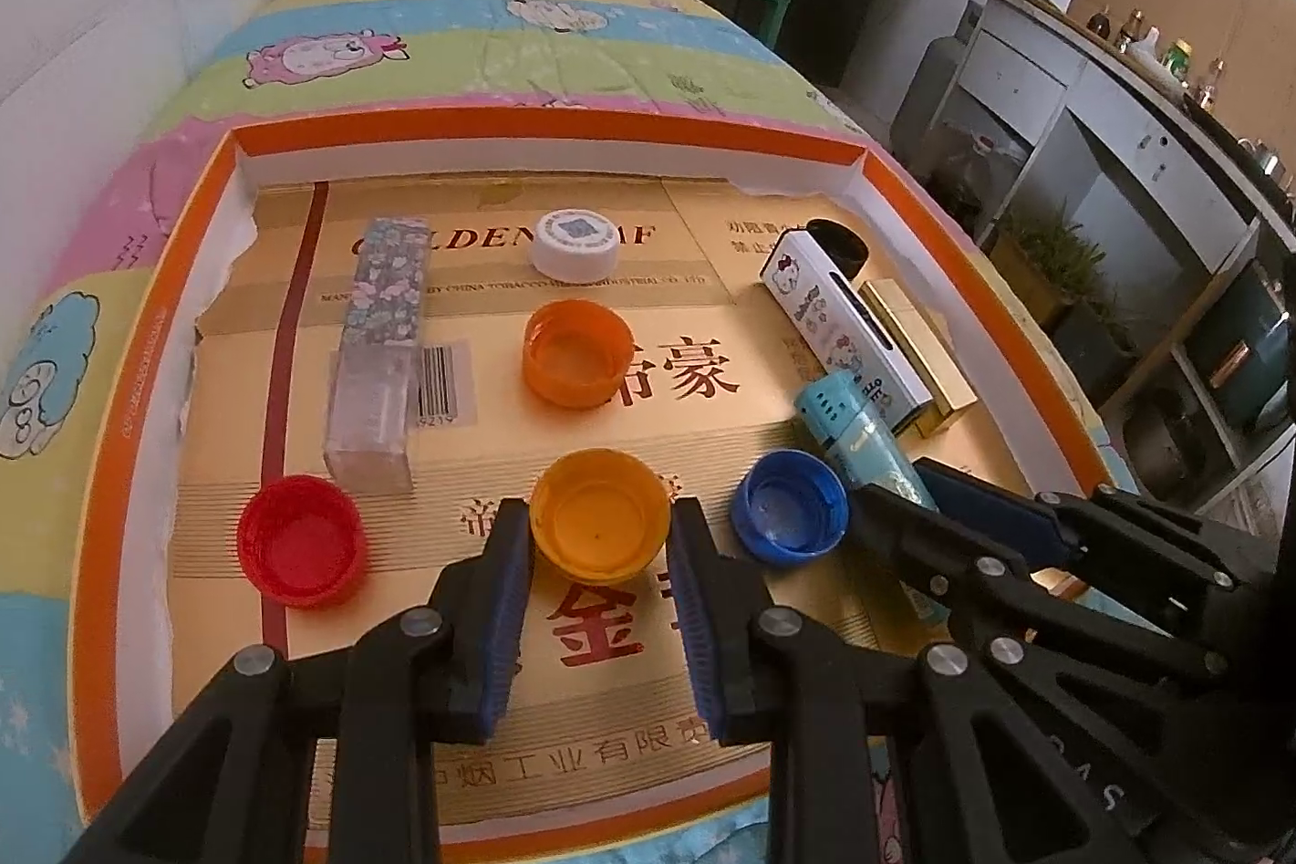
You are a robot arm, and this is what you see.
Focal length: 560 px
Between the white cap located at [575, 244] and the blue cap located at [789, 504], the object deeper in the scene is the white cap.
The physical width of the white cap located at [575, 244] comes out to 28 mm.
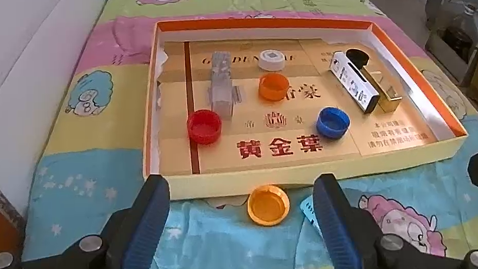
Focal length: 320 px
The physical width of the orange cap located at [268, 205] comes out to 31 mm.
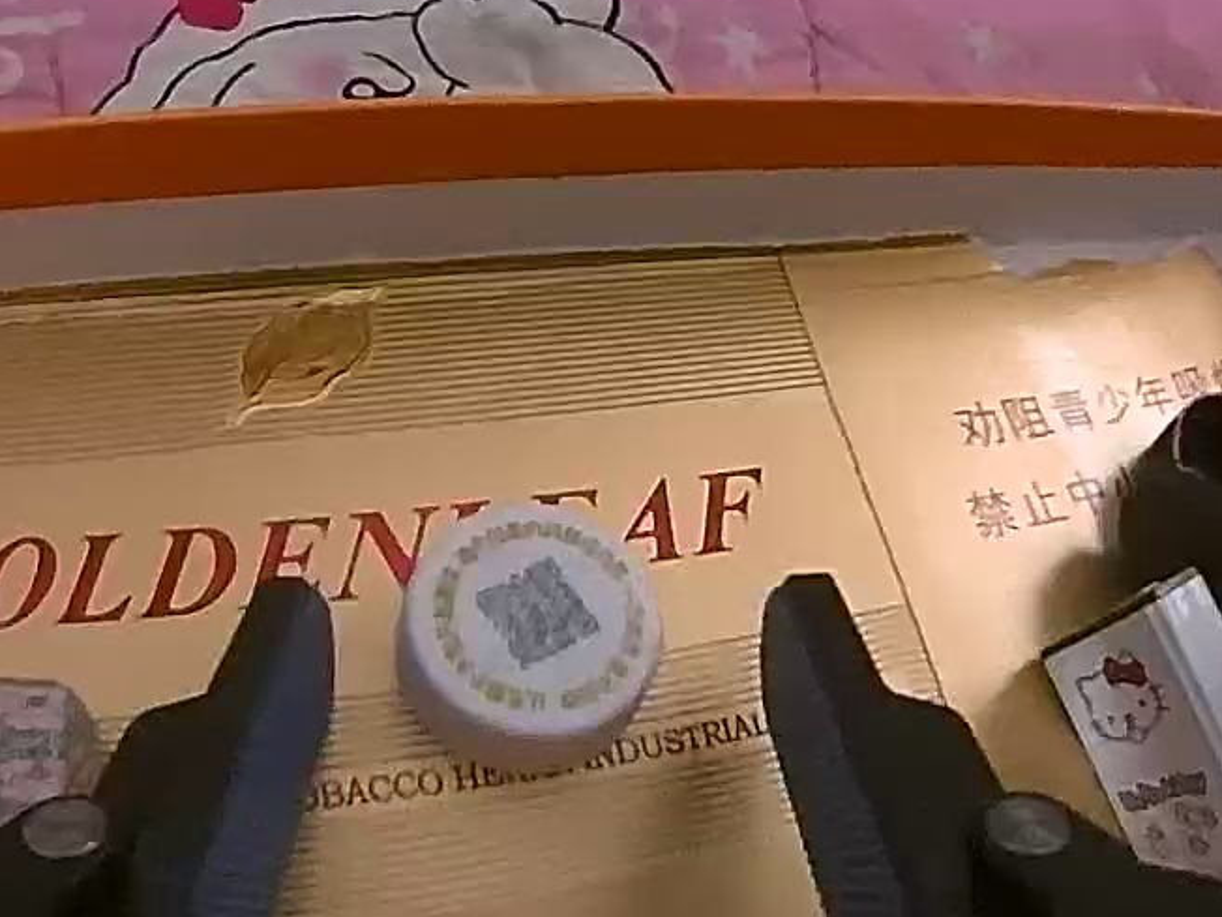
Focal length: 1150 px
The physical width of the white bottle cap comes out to 29 mm.
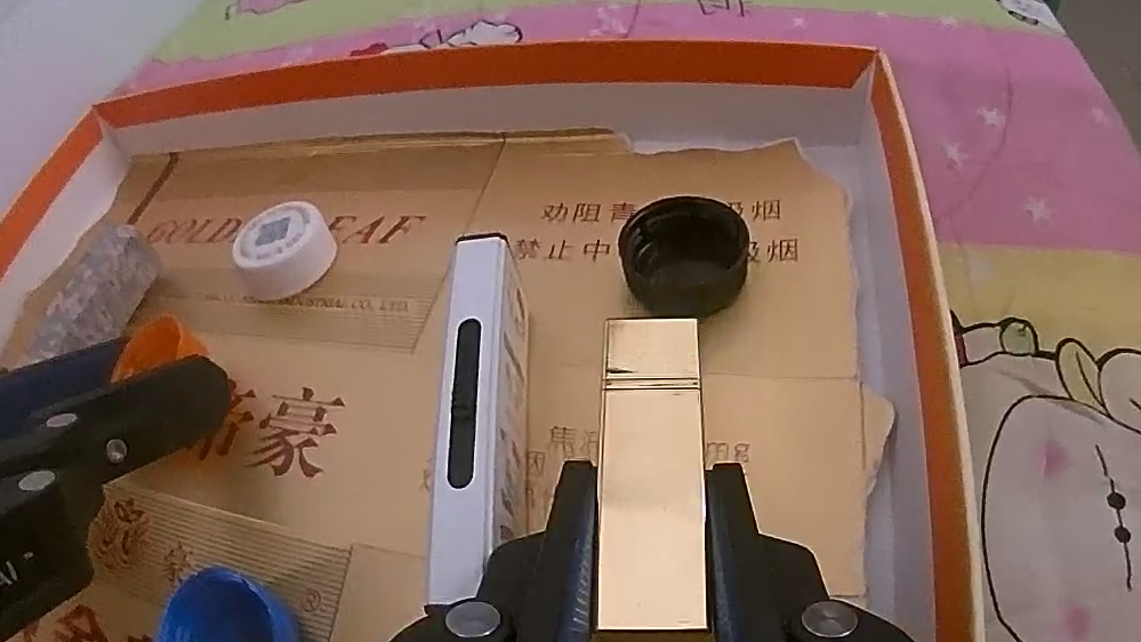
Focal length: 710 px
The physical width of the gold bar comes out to 18 mm.
